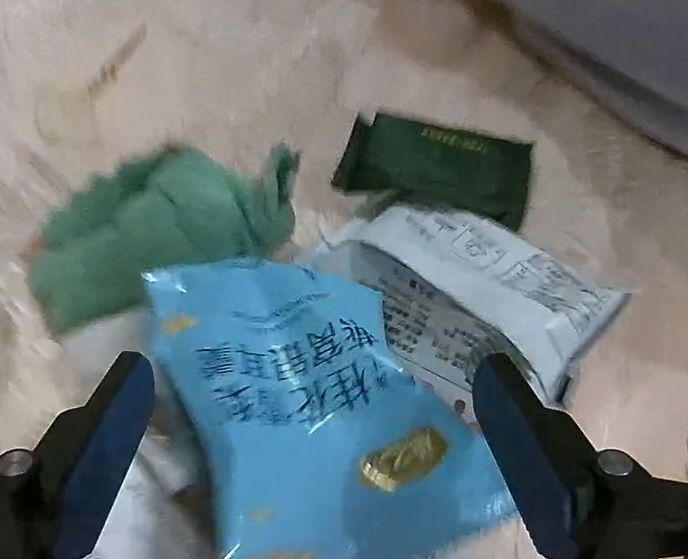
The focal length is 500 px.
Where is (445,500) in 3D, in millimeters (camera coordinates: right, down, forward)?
(25, 53, 110)

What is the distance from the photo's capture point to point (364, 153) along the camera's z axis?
0.687 feet

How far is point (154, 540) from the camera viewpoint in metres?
0.12

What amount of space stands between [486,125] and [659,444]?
0.17 metres

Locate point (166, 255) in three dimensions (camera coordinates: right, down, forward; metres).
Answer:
(-0.065, -0.008, 0.177)

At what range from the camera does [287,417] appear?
0.12 m

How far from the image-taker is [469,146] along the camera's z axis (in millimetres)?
208

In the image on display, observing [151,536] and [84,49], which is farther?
[84,49]

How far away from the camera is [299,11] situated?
276mm

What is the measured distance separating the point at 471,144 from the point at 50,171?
0.739ft

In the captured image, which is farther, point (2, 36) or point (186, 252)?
point (2, 36)

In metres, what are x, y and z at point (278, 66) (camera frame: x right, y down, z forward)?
(-0.037, -0.122, 0.268)

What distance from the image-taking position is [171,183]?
0.18 metres

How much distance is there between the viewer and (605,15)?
17.0 cm

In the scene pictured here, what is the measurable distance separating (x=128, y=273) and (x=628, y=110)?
235mm

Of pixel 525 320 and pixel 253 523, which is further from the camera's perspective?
pixel 525 320

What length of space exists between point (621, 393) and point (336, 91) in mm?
207

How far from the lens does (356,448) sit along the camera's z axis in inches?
4.57

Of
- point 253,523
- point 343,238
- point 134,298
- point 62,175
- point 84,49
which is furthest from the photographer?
point 84,49

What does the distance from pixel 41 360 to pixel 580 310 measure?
8.77 inches

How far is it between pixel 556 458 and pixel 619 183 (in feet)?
0.59

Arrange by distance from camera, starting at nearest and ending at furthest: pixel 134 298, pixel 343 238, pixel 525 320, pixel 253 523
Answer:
pixel 253 523
pixel 525 320
pixel 134 298
pixel 343 238

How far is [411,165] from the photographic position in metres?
0.20
